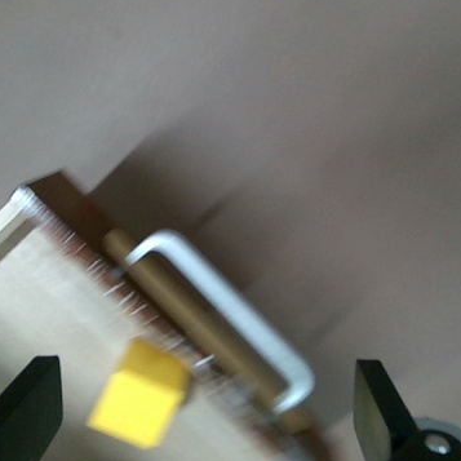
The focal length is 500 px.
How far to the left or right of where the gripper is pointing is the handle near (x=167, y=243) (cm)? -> That's 4.2 cm left.
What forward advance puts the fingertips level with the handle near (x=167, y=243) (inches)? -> Approximately 7.2 in.
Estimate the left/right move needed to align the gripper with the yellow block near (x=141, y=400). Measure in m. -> 0.062 m left to line up with the yellow block near (x=141, y=400).
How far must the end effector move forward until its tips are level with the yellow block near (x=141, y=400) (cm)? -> Around 18.2 cm to go.
